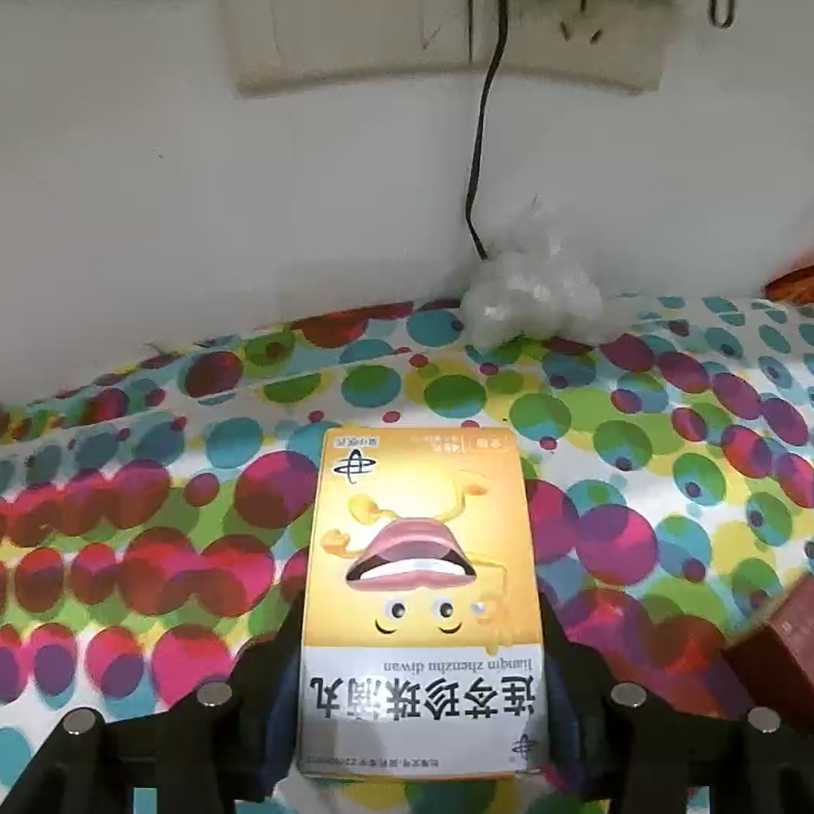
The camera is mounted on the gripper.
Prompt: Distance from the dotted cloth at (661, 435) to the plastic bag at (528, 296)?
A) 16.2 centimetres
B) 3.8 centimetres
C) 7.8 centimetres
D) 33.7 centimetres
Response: C

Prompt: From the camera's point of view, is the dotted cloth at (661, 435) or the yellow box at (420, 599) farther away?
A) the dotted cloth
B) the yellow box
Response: A

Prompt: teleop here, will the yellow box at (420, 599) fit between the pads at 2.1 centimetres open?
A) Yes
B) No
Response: B

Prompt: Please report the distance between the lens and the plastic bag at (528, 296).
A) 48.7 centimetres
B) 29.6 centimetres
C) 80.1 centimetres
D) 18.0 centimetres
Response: D

